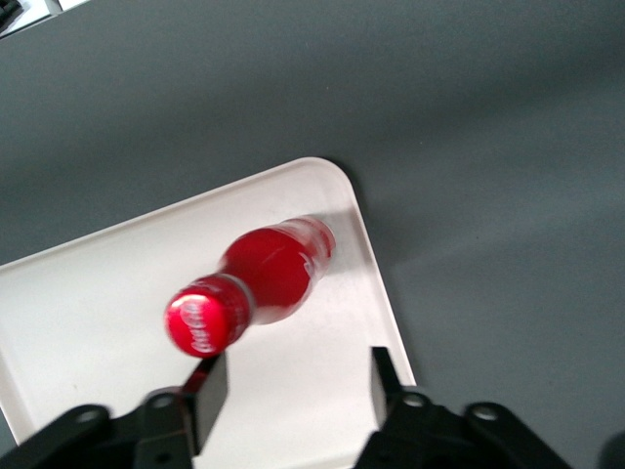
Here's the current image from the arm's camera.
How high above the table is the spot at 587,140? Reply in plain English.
Measured up from the table, the spot at 587,140 is at 0.00 m.
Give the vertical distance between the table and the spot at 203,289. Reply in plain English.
Measured up from the table, the spot at 203,289 is at 0.19 m.
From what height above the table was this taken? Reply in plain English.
The lens's height over the table is 0.31 m.
